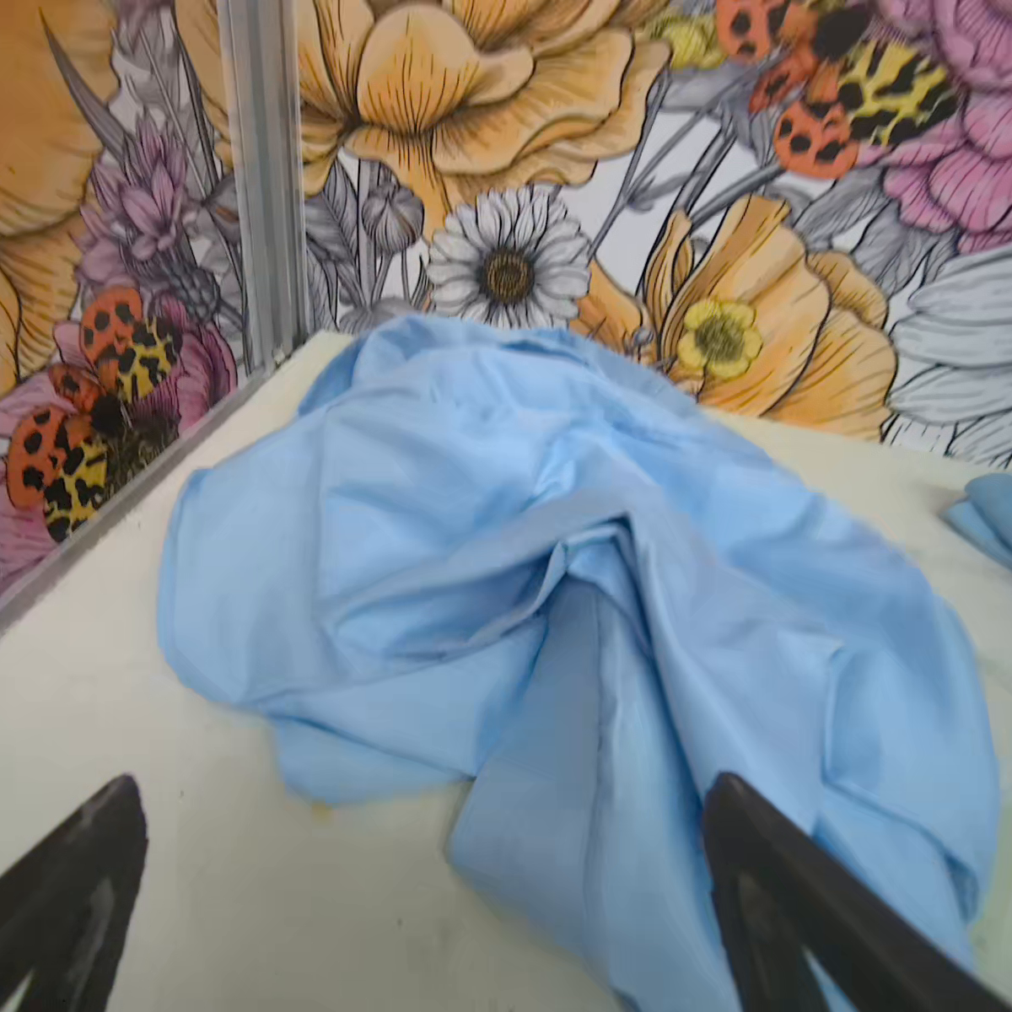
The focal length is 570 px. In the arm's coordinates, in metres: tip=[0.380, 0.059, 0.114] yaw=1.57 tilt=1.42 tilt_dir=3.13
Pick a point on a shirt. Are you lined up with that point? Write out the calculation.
Shirt: pixel (513, 570)
Where the gripper would land, going straight down: below the image
Offset right in the image ≈ 0.032 m
Offset up in the image ≈ 0.091 m
Image right, in the arm's axes = (cos(yaw), sin(yaw)) = (cos(1.57), sin(1.57)) = (0.001, 1.000)
Image up, in the arm's axes = (-sin(yaw), cos(yaw)) = (-1.000, 0.001)
Move = offset right · image right + offset up · image up = 0.032 · (0.001, 1.000) + 0.091 · (-1.000, 0.001) = (-0.091, 0.032) m
Goal = tip + move = (0.380, 0.059) + (-0.091, 0.032) = (0.289, 0.091) m
Distance to move = √((-0.091)² + 0.032²) = 0.096 m
Lined up (within 0.02 m)? 0.096 ≥ 0.02, so no
